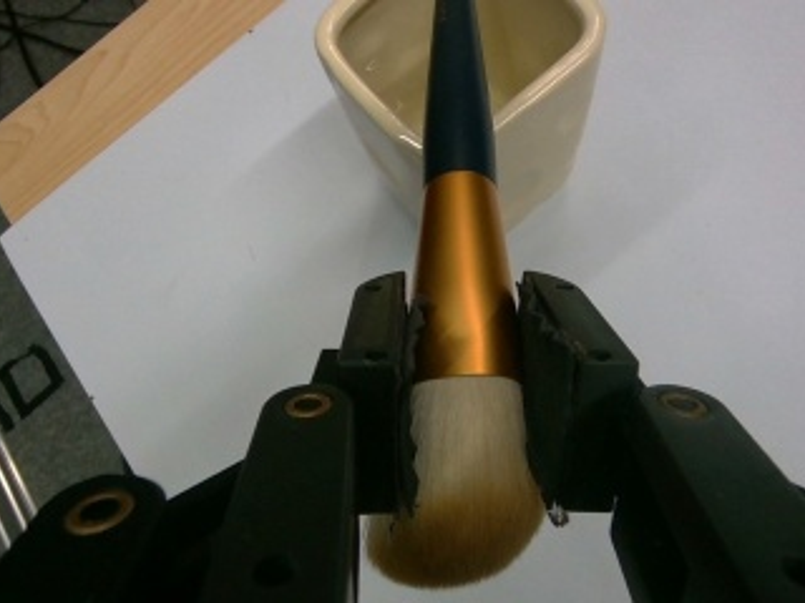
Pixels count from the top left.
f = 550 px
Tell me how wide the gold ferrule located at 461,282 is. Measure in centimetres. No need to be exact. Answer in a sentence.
The gold ferrule located at 461,282 measures 2cm across.
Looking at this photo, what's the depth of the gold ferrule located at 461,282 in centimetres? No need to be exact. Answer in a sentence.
The depth of the gold ferrule located at 461,282 is 10cm.
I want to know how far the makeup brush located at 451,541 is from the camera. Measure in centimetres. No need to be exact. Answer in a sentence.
From where the picture was taken, the makeup brush located at 451,541 is about 8cm away.
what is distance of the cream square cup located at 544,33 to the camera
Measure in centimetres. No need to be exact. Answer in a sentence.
From the lens, the cream square cup located at 544,33 is about 21cm away.
